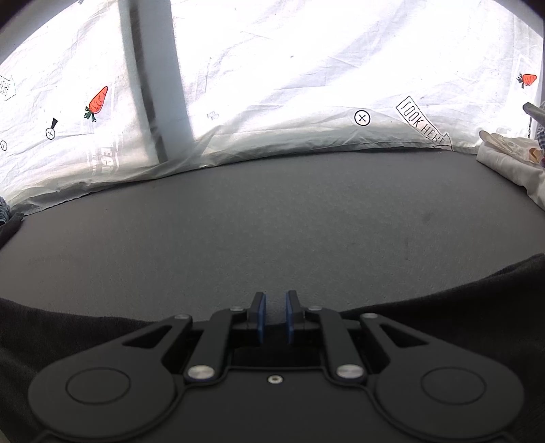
1. depth of the white printed sheet near 307,85
(A) 57.3 cm
(B) 101.3 cm
(C) 179.1 cm
(D) 32.4 cm
D
2. So how far away from us is the spot at pixel 281,55 in this picture?
(A) 28.4 cm
(B) 15.5 cm
A
3. Hey, which is nearer the camera, the spot at pixel 389,234 or the spot at pixel 189,179?
(A) the spot at pixel 389,234
(B) the spot at pixel 189,179
A
4. Who is nearer to the camera, the spot at pixel 445,88 or the spot at pixel 274,414?
(A) the spot at pixel 445,88
(B) the spot at pixel 274,414
B
5. Depth to the spot at pixel 110,174, please.
(A) 19.8 cm
(B) 10.8 cm
(C) 66.1 cm
(D) 36.2 cm
D
6. How far is the spot at pixel 211,82 from me, looking through this camera?
(A) 44.3 cm
(B) 65.8 cm
(C) 29.8 cm
(D) 97.9 cm
C
